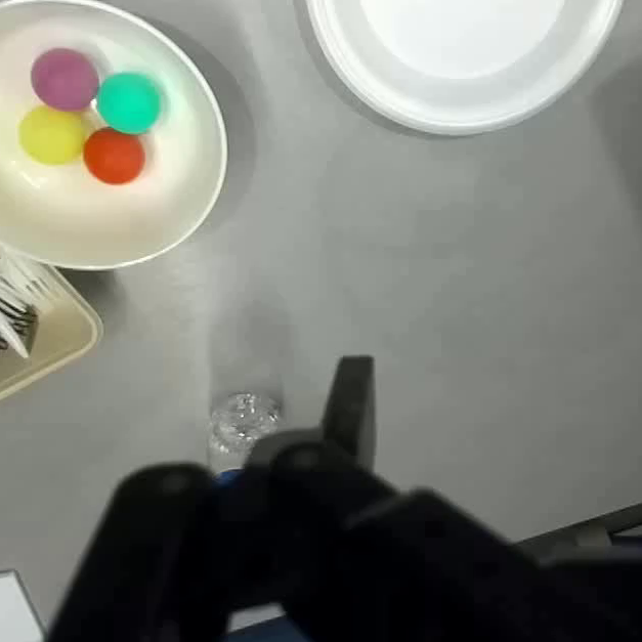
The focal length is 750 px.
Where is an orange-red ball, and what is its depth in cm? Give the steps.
Location: (113, 148)
Edges: (105, 182), (121, 133)
Size in the image = sqrt((121 - 105)**2 + (182 - 133)**2) = 52 px
True size ~ 3.4 cm
Distance from the camera = focal length * true size / size in the image = 750 * 3.4 / 52 = 49.0 cm
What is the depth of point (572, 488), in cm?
81.3
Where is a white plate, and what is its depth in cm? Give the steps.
Location: (463, 3)
Edges: (312, 25), (612, 25)
Size in the image = 612 - 312 = 300 px
True size ~ 21.3 cm
Distance from the camera = focal length * true size / size in the image = 750 * 21.3 / 300 = 53.2 cm
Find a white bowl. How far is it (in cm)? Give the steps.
Location: (81, 223)
Edges: (11, 248), (129, 13)
Size in the image = sqrt((129 - 11)**2 + (248 - 13)**2) = 263 px
True size ~ 17.2 cm
Distance from the camera = focal length * true size / size in the image = 750 * 17.2 / 263 = 49.0 cm
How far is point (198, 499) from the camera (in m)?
0.106
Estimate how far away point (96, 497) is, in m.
0.692
